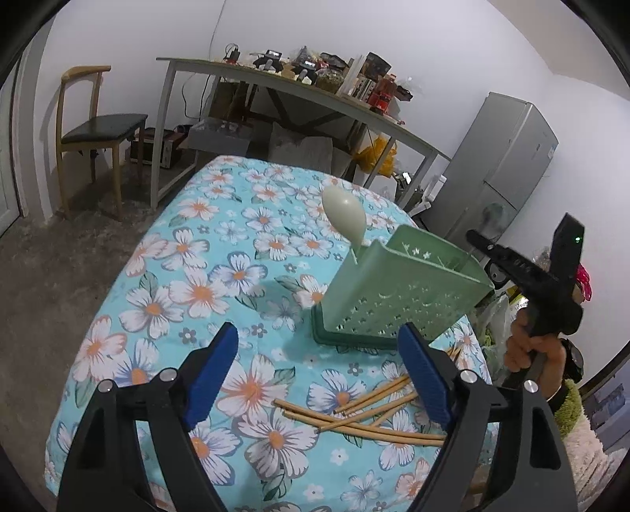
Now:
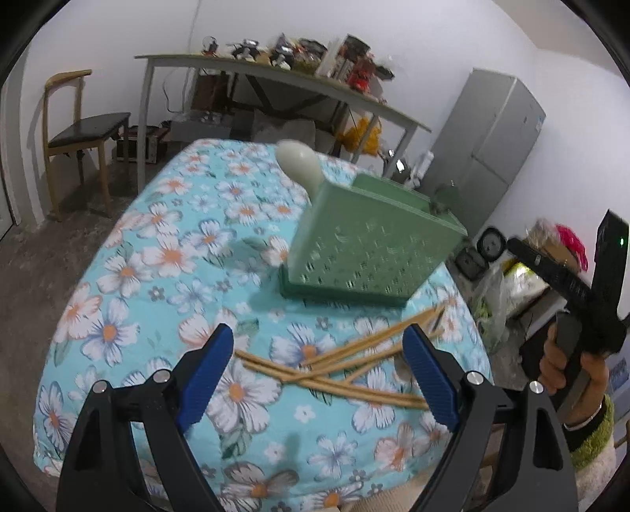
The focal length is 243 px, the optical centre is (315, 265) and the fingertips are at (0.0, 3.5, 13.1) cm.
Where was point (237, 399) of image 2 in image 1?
[277, 446]
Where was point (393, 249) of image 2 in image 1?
[427, 304]
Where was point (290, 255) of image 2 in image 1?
[326, 301]
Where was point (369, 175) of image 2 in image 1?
[408, 223]
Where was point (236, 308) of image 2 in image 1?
[271, 354]
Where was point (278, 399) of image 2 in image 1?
[315, 444]
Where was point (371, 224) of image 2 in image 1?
[414, 285]
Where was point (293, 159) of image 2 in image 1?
[338, 206]
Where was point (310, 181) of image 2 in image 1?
[353, 232]
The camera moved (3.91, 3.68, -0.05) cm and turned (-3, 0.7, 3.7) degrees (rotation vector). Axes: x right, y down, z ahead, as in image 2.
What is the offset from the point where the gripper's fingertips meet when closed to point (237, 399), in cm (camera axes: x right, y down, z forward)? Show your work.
Same point in image 1: (277, 446)
Lens distortion: too large to triangulate
Depth ~ 16.8 cm
Right of the camera ~ -6.3 cm
Down from the camera ~ 10.9 cm
Offset = (right, down, depth) - fingertips = (-6.3, 10.9, 16.8) - (0.0, 3.5, 13.1) = (-6.3, 7.4, 3.7) cm
Would closing now pinch that exact spot? no
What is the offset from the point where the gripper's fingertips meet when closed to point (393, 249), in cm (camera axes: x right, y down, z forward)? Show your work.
Same point in image 1: (427, 304)
Lens distortion: too large to triangulate
Depth ~ 24.1 cm
Right of the camera ~ 8.0 cm
Down from the camera ~ -1.7 cm
Offset = (right, down, depth) - fingertips = (8.0, -1.7, 24.1) - (0.0, 3.5, 13.1) = (8.0, -5.2, 11.0) cm
Would closing now pinch that exact spot? no
